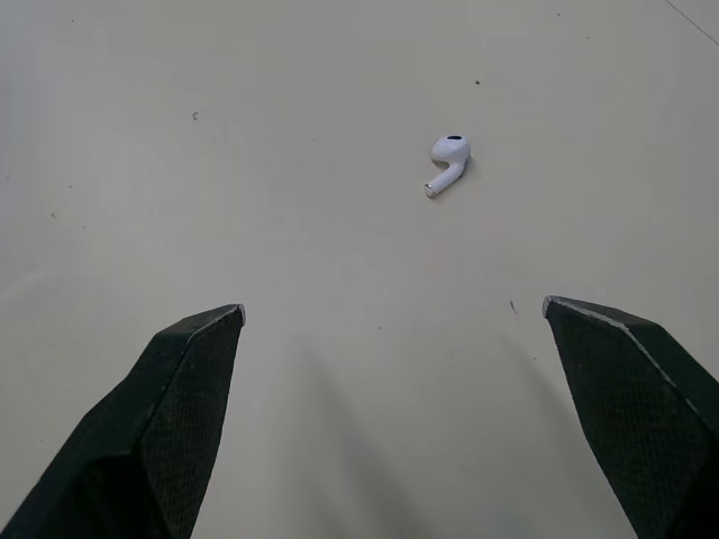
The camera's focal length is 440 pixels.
distance camera to the point at [403, 207]:
17.9 cm
measured depth of the point at [184, 368]:
6.9 cm
range delta the point at [310, 485] minus the point at [633, 449]:
6.0 cm
